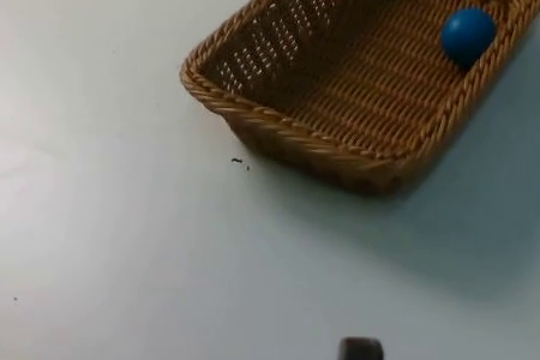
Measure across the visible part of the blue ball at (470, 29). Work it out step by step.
Actual size ≈ 4.2 cm
Opposite edges: (449, 55), (485, 12)
Size in the image = √((485 - 449)² + (55 - 12)²) = 56 px
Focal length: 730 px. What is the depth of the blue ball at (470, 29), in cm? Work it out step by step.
Distance from the camera = focal length · actual size / size in the image = 730 · 4.2 / 56 = 54.8 cm
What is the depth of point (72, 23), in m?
0.653
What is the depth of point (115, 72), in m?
0.607
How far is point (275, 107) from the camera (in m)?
0.560
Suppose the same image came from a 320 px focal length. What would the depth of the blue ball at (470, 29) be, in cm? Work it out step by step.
Distance from the camera = focal length · actual size / size in the image = 320 · 4.2 / 56 = 24.0 cm
